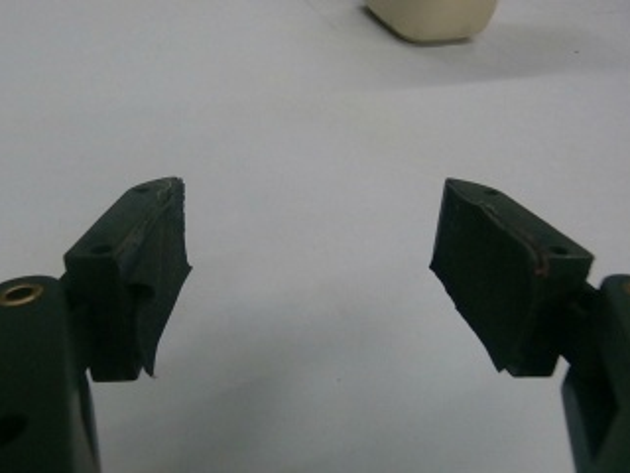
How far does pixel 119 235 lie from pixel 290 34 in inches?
9.95

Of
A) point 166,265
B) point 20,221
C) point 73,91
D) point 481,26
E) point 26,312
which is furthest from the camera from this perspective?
point 481,26

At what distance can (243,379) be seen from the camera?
0.129 m

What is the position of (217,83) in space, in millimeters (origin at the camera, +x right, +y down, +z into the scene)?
(-54, -84, 233)

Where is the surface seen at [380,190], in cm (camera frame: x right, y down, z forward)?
(3.0, -2.1, 20.0)

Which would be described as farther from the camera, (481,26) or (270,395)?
(481,26)

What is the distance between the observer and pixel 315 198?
0.616 feet

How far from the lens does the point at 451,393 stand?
0.140 metres

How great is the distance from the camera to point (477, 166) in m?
0.227

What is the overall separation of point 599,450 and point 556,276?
0.088 feet

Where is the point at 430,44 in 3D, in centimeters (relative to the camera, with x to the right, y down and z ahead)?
(8.4, -14.2, 31.9)

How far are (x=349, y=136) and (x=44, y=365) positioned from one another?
18.9cm

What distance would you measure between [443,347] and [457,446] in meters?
0.032

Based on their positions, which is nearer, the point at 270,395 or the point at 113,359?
the point at 113,359

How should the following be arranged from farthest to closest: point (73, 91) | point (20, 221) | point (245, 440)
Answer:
point (73, 91)
point (20, 221)
point (245, 440)

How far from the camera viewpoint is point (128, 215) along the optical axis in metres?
0.086

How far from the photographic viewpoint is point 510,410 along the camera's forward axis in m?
0.140

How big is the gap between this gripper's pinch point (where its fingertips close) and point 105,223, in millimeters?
47

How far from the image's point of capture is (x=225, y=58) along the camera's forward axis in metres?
0.253

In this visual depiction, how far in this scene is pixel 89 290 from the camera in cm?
7.3

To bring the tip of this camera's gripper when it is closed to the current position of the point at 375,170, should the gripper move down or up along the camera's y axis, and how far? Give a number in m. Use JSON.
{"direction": "up", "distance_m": 0.027}

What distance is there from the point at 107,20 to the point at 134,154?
0.133 meters

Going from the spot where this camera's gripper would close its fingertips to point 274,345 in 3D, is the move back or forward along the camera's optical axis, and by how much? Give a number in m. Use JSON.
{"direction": "forward", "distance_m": 0.031}

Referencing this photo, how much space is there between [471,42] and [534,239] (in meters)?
0.305

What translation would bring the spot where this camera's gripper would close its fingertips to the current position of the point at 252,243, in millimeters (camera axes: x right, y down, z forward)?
(-22, 7, 57)

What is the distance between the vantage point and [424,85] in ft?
0.903
